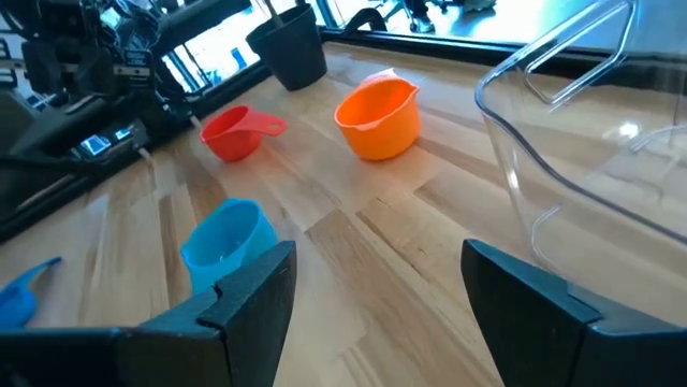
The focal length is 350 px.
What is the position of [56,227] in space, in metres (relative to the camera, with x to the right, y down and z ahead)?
(-0.484, 0.054, 0.566)

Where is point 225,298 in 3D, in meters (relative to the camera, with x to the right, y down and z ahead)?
(-0.024, 0.020, 0.066)

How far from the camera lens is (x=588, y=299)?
0.223 feet

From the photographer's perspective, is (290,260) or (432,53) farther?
(432,53)

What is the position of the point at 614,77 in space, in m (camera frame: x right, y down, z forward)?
(0.224, -0.098, 0.290)

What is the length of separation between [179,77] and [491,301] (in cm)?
111.3

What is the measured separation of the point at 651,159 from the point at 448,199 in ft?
0.43

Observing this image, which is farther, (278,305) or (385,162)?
(385,162)

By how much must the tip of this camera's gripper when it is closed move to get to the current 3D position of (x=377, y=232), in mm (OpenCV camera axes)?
(12, 12, 165)

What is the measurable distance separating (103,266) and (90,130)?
2.309 ft

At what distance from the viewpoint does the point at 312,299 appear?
0.825 ft

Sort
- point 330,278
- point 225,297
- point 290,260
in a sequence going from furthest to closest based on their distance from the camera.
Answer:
point 330,278, point 290,260, point 225,297

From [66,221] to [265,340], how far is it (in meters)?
0.66

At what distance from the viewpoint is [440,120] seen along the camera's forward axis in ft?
1.15

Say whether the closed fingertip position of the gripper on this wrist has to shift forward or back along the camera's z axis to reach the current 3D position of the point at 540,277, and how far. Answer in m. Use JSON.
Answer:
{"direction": "back", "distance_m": 0.031}

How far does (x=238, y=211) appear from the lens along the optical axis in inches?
12.25

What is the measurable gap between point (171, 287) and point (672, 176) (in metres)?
0.40

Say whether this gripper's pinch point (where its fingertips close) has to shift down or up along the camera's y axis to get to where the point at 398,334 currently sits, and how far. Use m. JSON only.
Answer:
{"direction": "down", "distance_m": 0.065}

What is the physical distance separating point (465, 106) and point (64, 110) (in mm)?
1186

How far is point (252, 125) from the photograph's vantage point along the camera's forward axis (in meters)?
0.43

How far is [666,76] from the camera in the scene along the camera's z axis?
0.21 meters

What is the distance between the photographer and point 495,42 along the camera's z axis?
39.0 cm

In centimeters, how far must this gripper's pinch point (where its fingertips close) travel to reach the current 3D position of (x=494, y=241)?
14.6

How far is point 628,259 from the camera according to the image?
0.608 feet

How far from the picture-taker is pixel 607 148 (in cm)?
24.4

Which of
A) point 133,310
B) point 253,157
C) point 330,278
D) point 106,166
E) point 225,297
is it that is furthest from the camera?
point 106,166

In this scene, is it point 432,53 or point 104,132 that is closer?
point 432,53
